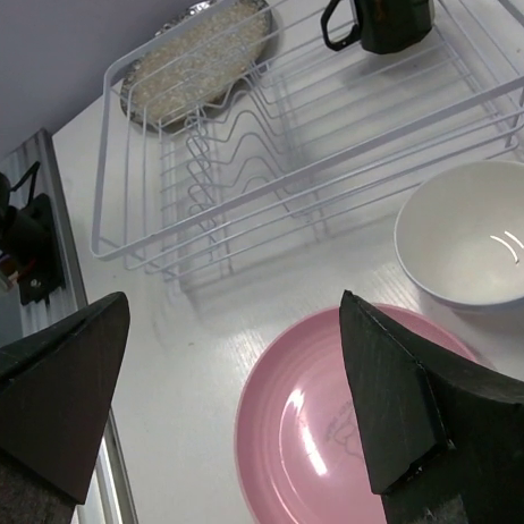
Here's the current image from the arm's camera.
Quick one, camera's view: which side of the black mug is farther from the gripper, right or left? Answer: right
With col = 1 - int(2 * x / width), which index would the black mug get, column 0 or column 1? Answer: column 0
